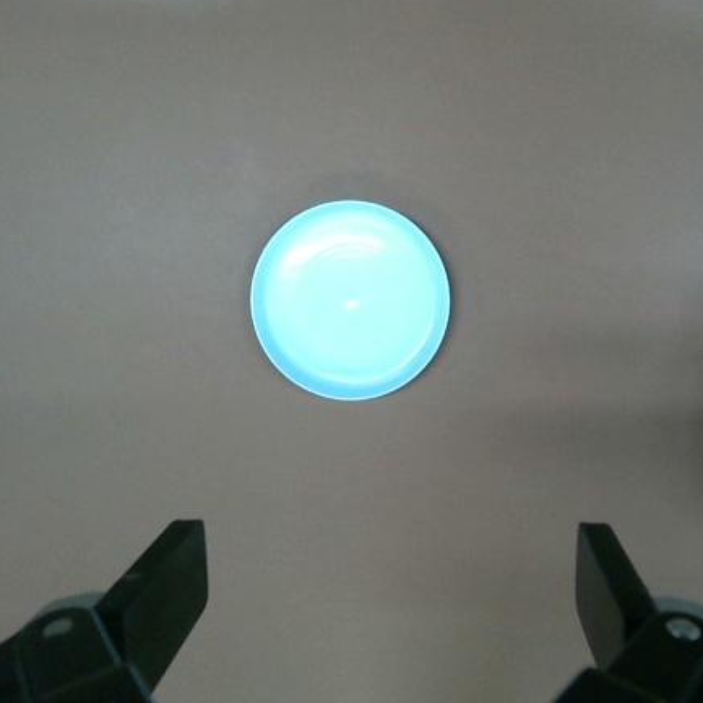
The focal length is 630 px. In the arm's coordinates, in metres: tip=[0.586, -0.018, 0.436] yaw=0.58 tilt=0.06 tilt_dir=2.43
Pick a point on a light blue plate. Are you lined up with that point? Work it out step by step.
Light blue plate: pixel (351, 289)
Spot straight below the gripper: (429, 372)
Gap right in the picture: about -0.072 m
Gap up in the picture: about 0.080 m
Picture right, in the arm's axes = (cos(yaw), sin(yaw)) = (cos(0.58), sin(0.58)) = (0.836, 0.548)
Picture up, in the arm's axes = (-sin(yaw), cos(yaw)) = (-0.548, 0.836)
Move = gap right * picture right + gap up * picture up = -0.072 * (0.836, 0.548) + 0.080 * (-0.548, 0.836) = (-0.104, 0.027) m
New position = tip + move = (0.586, -0.018) + (-0.104, 0.027) = (0.482, 0.009) m
Distance to move = sqrt((-0.104)^2 + 0.027^2) = 0.107 m
Lined up (within 0.02 m)? 0.107 >= 0.02, so no
